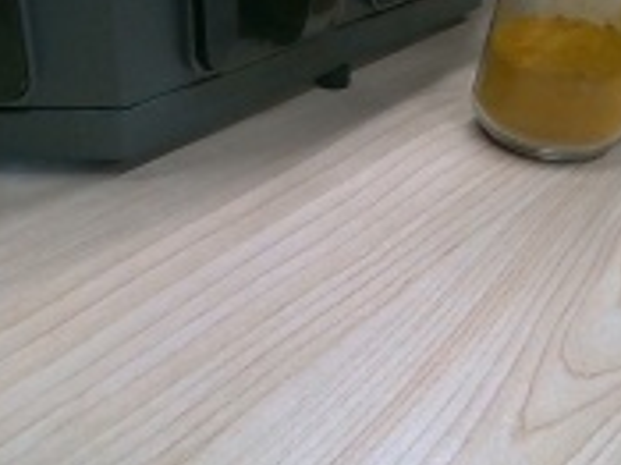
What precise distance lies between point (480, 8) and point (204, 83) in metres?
0.250

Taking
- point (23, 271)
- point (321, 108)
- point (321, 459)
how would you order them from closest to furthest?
1. point (321, 459)
2. point (23, 271)
3. point (321, 108)

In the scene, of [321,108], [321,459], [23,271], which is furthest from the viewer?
[321,108]

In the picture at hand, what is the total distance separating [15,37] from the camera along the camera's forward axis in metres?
0.255

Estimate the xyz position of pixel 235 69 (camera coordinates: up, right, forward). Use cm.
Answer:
(6.7, -3.1, 31.6)

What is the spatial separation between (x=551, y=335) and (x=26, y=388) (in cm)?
15.4

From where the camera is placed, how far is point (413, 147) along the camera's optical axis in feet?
1.094

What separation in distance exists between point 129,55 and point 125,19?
0.013 meters

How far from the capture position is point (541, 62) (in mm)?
301

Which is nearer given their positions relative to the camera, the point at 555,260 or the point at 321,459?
the point at 321,459

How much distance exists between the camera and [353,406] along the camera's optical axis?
0.682 ft

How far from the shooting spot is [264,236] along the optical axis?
272mm

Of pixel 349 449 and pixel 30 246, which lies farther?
pixel 30 246

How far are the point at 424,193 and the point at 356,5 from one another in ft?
0.368

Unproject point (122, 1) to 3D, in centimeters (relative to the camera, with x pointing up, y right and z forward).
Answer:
(7.8, -6.4, 25.8)

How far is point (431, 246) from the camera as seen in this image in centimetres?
27.2

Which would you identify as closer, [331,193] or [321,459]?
[321,459]

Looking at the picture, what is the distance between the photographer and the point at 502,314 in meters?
0.244

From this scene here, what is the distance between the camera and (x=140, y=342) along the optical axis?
0.731 ft

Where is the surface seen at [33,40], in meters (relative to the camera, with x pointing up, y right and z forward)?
(0.066, -0.096, 0.261)

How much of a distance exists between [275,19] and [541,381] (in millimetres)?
167

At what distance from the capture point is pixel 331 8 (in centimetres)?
30.8

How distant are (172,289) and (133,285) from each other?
1.3 centimetres
